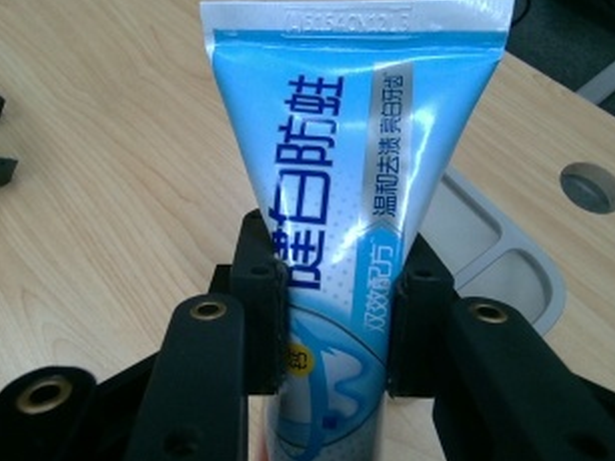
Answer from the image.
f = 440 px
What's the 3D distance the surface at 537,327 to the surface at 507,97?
28.3cm.
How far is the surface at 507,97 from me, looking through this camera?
40.0cm.
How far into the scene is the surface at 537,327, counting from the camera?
18.4cm.
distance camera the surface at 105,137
35.5cm.
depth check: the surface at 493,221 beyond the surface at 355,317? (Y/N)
Y.
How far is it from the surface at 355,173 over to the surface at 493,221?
14.6cm.
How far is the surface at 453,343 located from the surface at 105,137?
35.6cm.
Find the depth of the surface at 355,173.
8.4cm.
